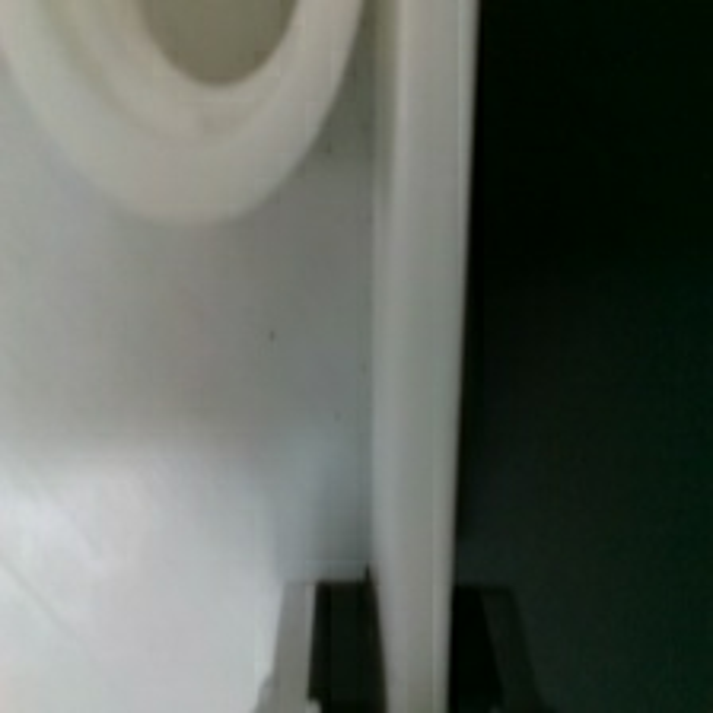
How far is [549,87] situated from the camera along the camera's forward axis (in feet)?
0.318

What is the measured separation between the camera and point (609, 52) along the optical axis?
3.79 inches

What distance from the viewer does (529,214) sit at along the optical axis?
10.1 cm

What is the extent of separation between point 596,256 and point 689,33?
2.8 cm

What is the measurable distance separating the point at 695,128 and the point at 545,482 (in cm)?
5.0

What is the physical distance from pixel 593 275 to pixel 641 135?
0.69 inches

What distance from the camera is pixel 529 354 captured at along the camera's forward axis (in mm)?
107

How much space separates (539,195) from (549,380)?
23mm

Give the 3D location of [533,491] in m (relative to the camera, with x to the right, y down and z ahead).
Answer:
(0.039, 0.018, 0.113)

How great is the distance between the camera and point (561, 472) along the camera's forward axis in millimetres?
113

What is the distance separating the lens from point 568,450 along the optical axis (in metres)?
0.112

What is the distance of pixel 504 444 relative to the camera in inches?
4.36

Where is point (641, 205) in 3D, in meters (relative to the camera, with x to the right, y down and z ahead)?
(0.057, -0.017, 0.103)

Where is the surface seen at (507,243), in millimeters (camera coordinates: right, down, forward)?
(30, -12, 102)

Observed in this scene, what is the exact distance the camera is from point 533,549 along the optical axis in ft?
0.382

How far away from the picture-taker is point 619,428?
0.112 m

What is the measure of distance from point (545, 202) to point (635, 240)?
2.0 cm

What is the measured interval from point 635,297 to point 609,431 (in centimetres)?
1.7
